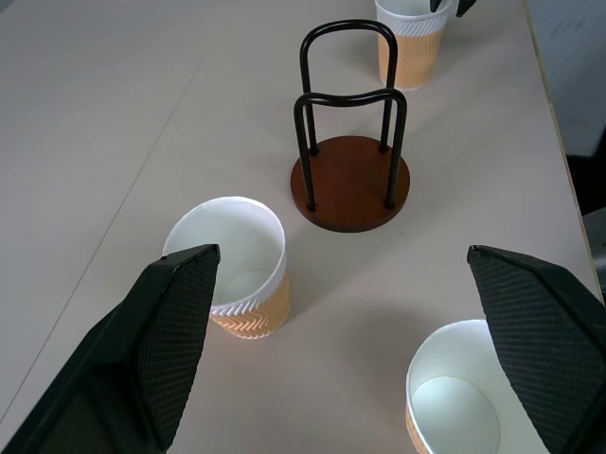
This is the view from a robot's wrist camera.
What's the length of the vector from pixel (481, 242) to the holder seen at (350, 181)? approx. 4.6 inches
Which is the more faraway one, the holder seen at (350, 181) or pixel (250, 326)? the holder seen at (350, 181)
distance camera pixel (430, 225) approx. 11.9 inches
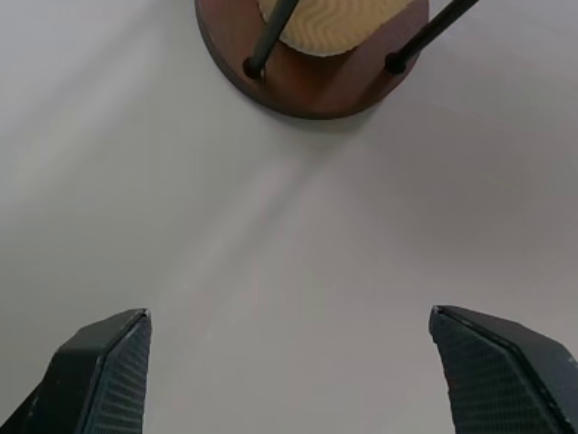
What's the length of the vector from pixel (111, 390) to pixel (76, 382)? approx. 0.2 inches
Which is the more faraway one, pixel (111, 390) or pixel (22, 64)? pixel (22, 64)
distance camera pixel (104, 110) approx. 9.3 inches
